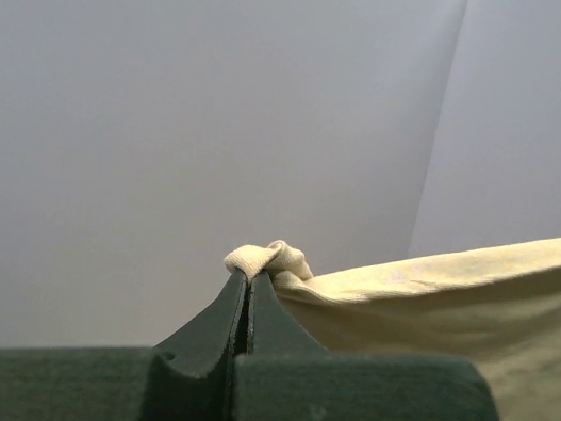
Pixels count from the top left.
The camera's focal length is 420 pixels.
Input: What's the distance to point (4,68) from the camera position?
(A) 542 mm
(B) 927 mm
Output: A
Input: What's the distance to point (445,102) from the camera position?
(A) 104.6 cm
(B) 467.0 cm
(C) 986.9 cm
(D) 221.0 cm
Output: A
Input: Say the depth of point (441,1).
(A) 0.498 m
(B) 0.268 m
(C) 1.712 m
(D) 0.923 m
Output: D
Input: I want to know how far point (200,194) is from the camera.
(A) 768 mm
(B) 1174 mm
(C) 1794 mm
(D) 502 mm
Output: A
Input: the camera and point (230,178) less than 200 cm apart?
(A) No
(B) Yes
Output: B
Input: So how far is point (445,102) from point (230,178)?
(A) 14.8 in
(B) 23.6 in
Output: B
